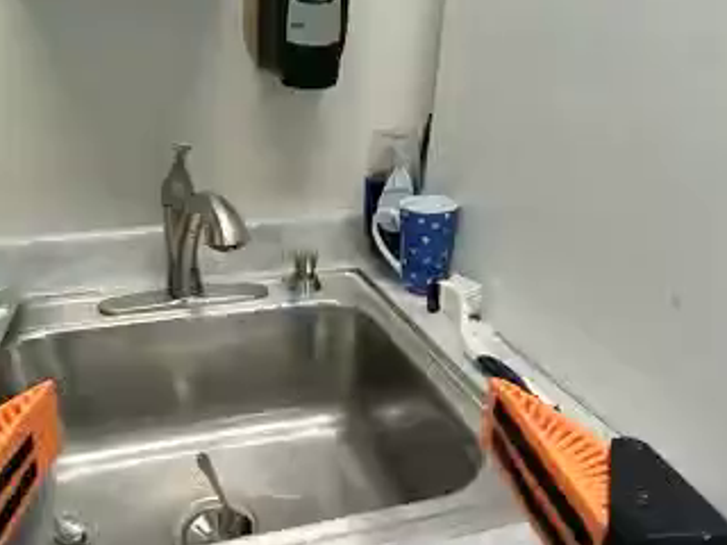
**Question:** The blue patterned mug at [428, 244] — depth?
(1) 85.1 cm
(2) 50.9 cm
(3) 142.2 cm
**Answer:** 1

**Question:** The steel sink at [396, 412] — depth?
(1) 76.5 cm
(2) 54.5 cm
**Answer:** 1

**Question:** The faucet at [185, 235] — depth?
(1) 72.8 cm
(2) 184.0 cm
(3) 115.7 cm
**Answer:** 1

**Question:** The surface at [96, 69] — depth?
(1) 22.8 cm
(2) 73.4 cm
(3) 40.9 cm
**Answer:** 2

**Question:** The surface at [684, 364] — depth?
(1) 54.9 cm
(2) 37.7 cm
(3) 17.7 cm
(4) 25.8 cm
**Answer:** 1

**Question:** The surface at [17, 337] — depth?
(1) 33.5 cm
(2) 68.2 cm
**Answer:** 2

